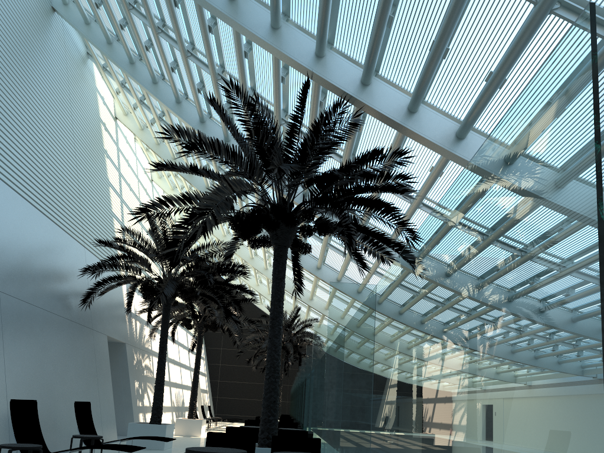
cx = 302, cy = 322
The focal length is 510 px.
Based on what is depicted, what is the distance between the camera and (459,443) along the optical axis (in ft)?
8.65

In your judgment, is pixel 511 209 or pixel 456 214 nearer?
pixel 511 209

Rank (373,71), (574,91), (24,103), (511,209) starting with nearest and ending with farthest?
(574,91), (511,209), (373,71), (24,103)

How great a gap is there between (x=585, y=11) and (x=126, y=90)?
2015 cm

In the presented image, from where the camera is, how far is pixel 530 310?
196 cm

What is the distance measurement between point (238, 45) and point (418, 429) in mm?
9634

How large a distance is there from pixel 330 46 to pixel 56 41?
1105 cm

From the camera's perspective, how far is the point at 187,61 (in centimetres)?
1269

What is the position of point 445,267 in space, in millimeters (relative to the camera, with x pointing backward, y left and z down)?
(-3089, -859, -329)

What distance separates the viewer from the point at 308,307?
29.1 m

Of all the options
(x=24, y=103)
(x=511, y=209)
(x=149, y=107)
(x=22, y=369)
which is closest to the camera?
(x=511, y=209)

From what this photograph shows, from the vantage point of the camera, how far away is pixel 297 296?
27.0 metres

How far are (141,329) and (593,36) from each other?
20478 millimetres

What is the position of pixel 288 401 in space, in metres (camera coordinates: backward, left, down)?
(-38.68, 1.00, 6.00)

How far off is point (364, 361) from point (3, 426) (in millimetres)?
7607

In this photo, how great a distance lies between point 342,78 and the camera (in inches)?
357

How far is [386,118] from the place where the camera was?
356 inches

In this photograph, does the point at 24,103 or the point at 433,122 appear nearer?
the point at 433,122

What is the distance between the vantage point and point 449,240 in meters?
3.04

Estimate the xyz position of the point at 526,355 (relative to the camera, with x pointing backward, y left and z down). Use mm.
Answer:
(-1965, -858, 127)

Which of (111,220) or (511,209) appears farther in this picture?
(111,220)

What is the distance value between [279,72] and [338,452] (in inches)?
324

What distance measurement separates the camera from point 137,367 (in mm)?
19327
